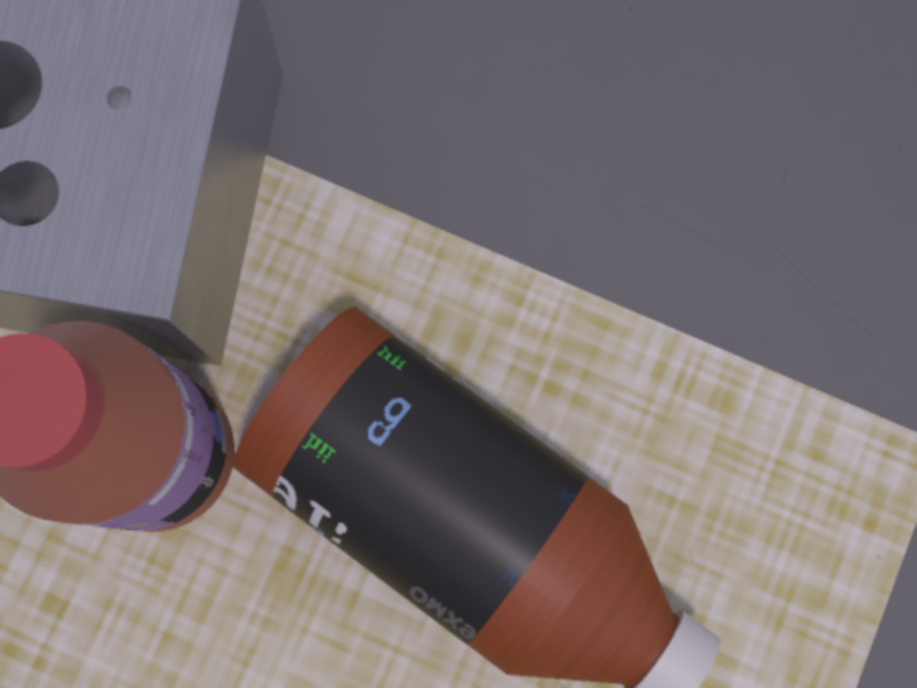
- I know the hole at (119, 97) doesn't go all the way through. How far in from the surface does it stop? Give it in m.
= 0.004
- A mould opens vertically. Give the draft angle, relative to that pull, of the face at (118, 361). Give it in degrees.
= 27
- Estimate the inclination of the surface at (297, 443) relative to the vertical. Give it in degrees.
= 63
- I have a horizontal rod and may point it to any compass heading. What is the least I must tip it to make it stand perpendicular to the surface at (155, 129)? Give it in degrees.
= 90
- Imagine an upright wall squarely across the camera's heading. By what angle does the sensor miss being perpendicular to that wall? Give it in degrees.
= 10
